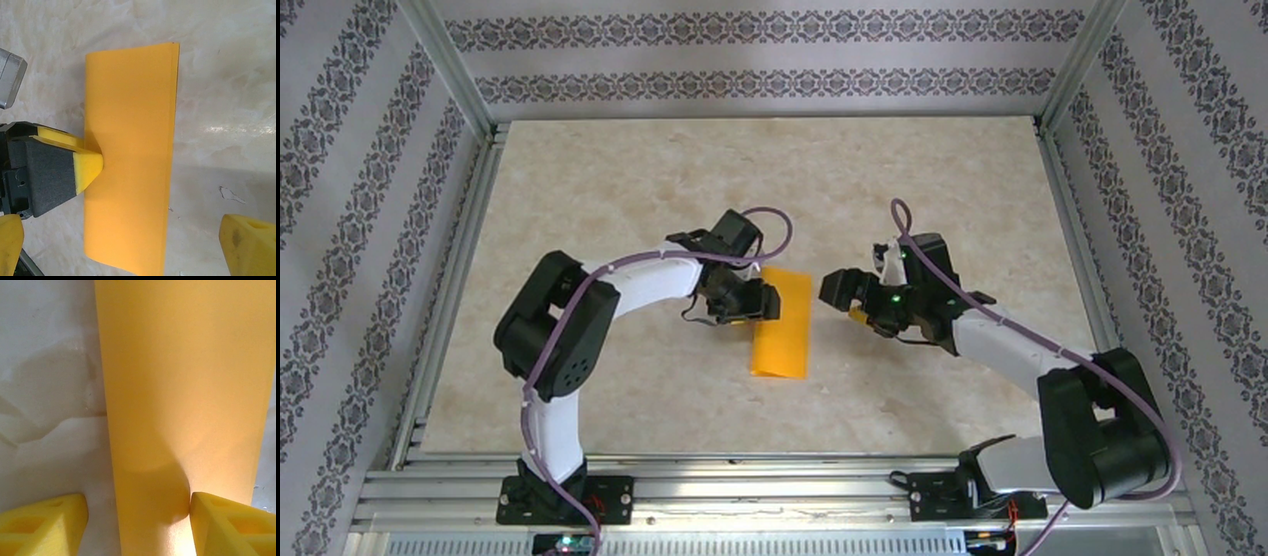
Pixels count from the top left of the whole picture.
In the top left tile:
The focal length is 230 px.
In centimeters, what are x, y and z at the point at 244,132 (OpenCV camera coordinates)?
(6.1, -0.3, 13.5)

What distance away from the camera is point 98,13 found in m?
0.222

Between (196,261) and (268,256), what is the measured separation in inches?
4.25

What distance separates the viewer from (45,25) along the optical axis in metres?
0.308

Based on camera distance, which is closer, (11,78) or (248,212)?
(248,212)

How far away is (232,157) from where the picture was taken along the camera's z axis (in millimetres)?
140

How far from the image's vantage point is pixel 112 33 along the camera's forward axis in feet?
0.687

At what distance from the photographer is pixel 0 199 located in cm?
16.1

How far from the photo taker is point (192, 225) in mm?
162

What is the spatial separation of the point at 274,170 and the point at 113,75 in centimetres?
14.2

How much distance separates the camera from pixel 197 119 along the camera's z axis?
15.5cm

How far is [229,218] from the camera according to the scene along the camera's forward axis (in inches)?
3.52

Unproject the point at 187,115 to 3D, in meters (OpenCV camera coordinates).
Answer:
(0.034, -0.015, 0.160)

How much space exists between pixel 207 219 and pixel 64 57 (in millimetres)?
241

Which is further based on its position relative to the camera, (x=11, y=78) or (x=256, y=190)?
(x=11, y=78)

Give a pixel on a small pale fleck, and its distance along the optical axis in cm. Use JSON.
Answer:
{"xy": [227, 194], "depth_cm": 14.3}

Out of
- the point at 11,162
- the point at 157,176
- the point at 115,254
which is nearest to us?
the point at 11,162

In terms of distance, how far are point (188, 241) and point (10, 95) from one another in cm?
17.0
